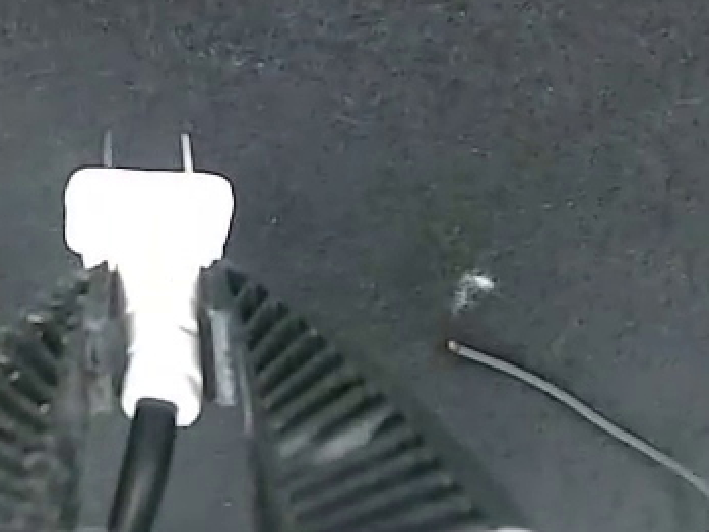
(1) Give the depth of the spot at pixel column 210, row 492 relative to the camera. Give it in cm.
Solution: Roughly 26cm
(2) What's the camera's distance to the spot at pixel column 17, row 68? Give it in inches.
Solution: Roughly 7in
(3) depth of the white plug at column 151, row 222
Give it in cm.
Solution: Roughly 13cm
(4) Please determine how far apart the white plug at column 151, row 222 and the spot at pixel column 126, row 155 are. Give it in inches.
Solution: Roughly 3in
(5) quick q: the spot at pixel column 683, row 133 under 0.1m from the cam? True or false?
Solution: False
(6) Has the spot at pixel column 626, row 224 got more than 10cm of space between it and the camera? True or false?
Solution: True
